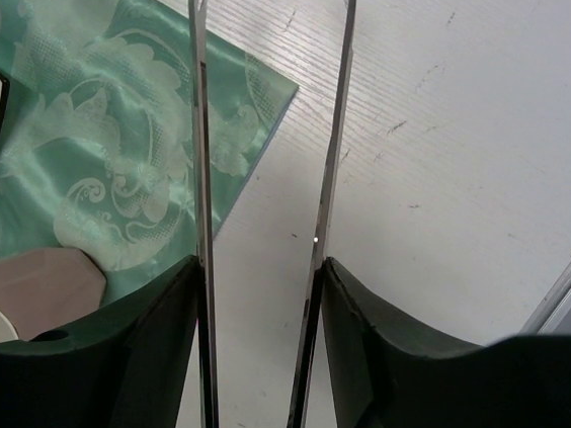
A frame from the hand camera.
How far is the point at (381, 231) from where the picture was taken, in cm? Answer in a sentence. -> Along the camera's viewing axis, the point at (381, 231) is 30.2 centimeters out.
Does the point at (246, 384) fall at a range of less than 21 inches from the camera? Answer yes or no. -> yes
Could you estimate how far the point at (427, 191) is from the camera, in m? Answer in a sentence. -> The z-distance from the camera to the point at (427, 191) is 0.295 meters.
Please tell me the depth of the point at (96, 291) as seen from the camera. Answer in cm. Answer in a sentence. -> Relative to the camera, the point at (96, 291) sits at a depth of 29.6 centimeters.
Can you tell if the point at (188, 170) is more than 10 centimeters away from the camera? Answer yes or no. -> yes
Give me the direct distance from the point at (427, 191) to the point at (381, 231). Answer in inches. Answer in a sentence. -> The vector from the point at (427, 191) to the point at (381, 231) has a length of 1.8 inches.
